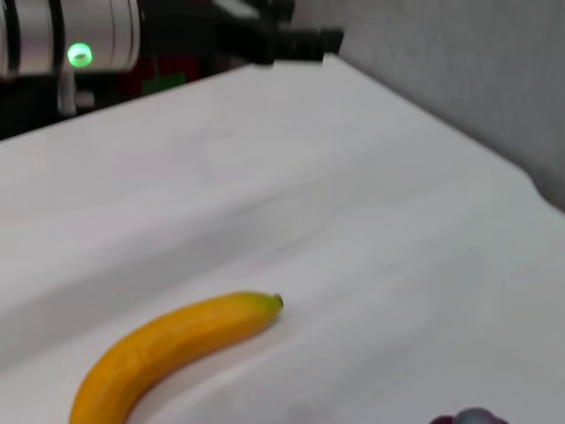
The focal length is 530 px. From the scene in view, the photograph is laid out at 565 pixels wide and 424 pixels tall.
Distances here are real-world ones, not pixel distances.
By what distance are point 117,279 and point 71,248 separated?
0.072 m

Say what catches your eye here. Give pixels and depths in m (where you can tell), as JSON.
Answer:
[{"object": "banana", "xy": [171, 348], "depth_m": 0.422}, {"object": "grape", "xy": [467, 417]}]

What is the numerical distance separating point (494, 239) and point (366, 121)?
0.792ft

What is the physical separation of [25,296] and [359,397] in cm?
31.5

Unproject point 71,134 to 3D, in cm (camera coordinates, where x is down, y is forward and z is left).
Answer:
(-9.9, 68.2, 27.5)

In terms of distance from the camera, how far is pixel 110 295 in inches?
19.25

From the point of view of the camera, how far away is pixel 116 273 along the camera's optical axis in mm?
508

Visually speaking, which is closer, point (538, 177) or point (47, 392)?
point (47, 392)

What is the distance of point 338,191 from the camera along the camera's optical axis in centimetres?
59.3

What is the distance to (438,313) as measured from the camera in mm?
470

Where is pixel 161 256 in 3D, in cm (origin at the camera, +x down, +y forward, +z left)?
(4.2, 52.2, 12.4)

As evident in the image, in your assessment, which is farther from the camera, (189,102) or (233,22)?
(189,102)

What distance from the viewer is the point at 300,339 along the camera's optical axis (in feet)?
1.476

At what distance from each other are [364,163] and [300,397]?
30.5 centimetres

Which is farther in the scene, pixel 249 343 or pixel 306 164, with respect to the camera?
pixel 306 164

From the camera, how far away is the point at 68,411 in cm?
41.1

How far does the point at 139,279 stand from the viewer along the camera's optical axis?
0.502 metres

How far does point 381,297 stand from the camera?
0.483 m
